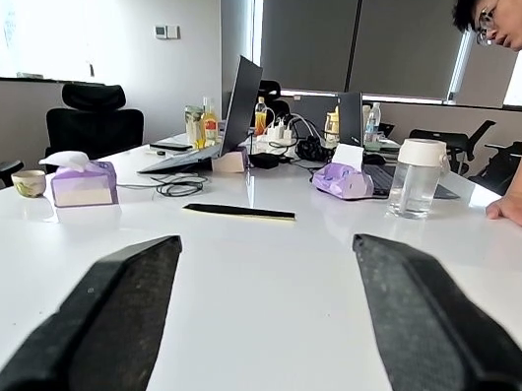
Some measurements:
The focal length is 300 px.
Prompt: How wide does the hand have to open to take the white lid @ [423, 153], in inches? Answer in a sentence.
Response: The breadth of the white lid @ [423, 153] is about 1.9 in.

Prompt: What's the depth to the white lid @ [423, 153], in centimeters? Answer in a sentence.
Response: The white lid @ [423, 153] has a depth from the camera of 55.9 cm.

